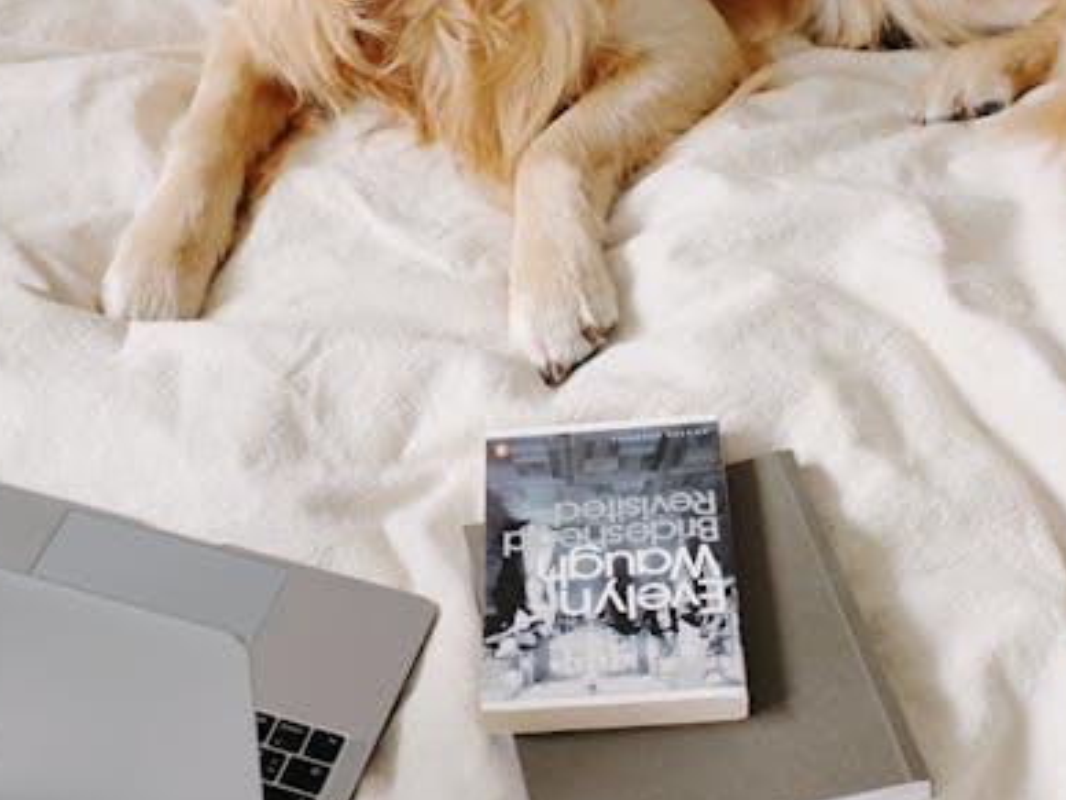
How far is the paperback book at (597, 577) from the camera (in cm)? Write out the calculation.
Edge pixels: (612, 426), (612, 729)
Physical size ≈ 19.1 cm
Apparent size = 729 − 426 = 303 px
Focal length ≈ 1890 px
Depth = focal length × physical size / apparent size = 1890 × 19.1 / 303 = 119.1 cm
